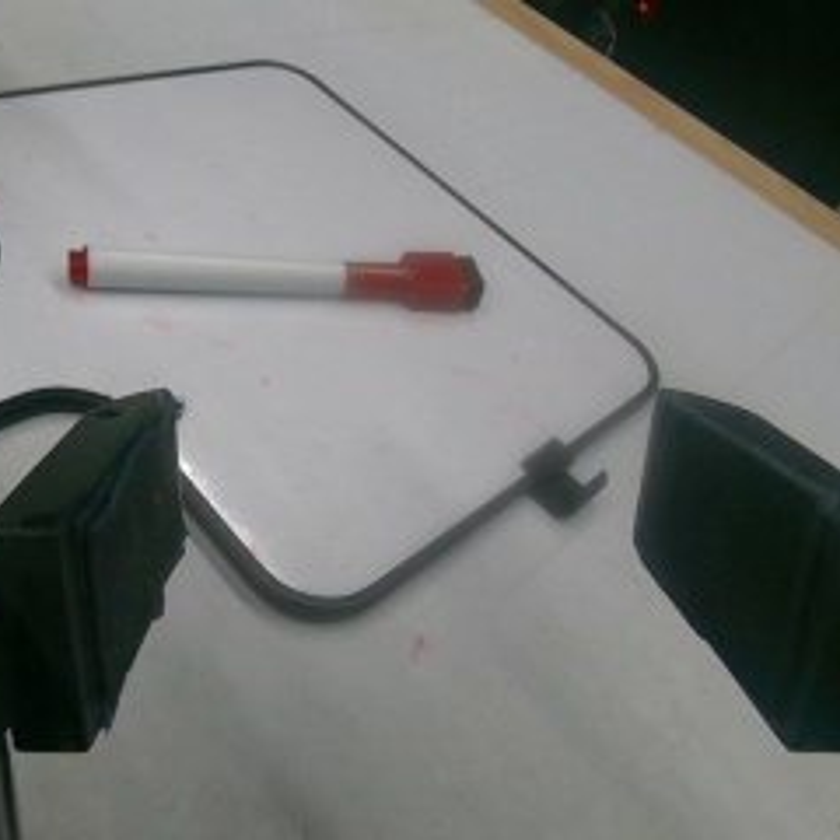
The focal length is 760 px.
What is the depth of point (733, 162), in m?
0.427
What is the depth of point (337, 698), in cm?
15.2
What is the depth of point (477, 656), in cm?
16.6
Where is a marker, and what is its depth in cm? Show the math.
Pixel: (432, 281)
Edges: (67, 274), (480, 282)
Apparent size = √((480 − 67)² + (282 − 274)²) = 413 px
Actual size ≈ 12.0 cm
Depth = focal length × actual size ÷ apparent size = 760 × 12.0 ÷ 413 = 22.1 cm
